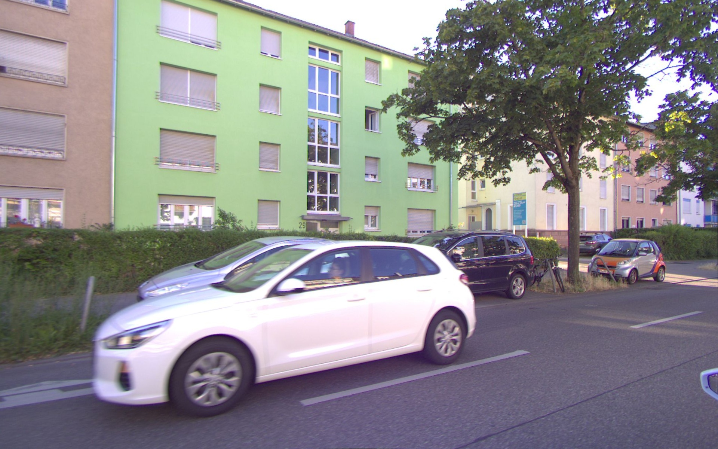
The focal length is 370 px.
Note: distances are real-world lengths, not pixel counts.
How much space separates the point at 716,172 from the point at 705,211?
123 feet

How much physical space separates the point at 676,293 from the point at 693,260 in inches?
691

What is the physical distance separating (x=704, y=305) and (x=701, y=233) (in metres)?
25.7

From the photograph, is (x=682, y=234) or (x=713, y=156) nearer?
(x=713, y=156)

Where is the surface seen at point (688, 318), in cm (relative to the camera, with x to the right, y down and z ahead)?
(614, 164, 691)

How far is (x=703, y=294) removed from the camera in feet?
32.8

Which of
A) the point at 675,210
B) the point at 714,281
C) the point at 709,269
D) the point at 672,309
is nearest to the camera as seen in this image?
the point at 672,309

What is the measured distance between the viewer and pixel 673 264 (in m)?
20.0

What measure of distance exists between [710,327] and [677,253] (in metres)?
25.0

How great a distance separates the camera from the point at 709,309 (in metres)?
7.59

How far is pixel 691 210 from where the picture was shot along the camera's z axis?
45110mm

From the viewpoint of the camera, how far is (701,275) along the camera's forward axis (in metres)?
15.3

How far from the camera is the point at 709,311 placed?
7520 millimetres

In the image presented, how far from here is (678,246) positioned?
82.3ft

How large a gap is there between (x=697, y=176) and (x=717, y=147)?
1.63 m

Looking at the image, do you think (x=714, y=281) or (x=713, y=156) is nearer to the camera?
(x=714, y=281)

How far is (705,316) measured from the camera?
6.99m

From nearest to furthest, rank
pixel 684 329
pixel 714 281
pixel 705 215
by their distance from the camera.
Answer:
pixel 684 329 → pixel 714 281 → pixel 705 215

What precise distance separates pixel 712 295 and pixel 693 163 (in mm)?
14896

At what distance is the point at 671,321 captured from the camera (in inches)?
261

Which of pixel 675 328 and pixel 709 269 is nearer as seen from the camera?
pixel 675 328

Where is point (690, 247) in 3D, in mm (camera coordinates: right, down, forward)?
(23532, 1402, 26363)

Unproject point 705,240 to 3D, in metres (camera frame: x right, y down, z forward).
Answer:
(25.57, 0.92, 27.41)
